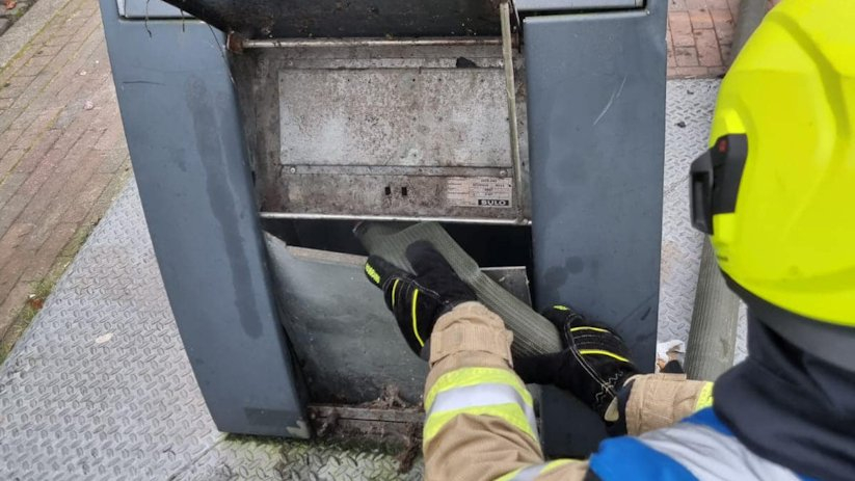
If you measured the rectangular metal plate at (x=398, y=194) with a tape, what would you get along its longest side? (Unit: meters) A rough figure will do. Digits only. 0.3
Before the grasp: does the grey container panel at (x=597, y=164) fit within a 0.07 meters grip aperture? No
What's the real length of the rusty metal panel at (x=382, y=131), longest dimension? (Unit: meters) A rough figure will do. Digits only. 0.4
